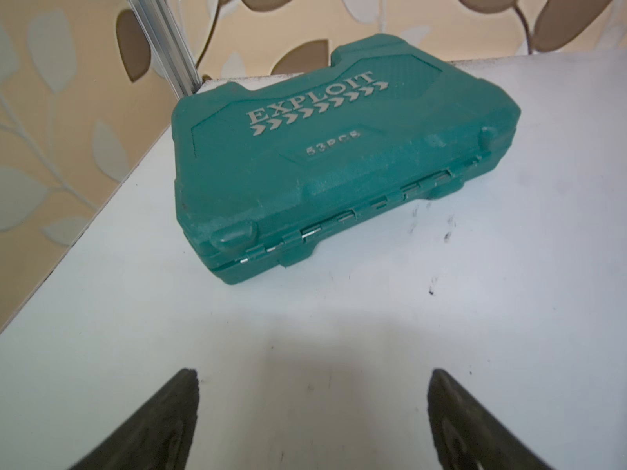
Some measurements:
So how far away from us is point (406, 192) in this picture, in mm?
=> 175 millimetres
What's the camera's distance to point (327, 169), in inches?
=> 6.4 inches
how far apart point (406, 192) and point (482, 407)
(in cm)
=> 12.5 centimetres
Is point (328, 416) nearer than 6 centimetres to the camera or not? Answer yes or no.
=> No
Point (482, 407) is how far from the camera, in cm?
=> 7.4 centimetres
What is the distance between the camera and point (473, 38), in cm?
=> 34.7 centimetres
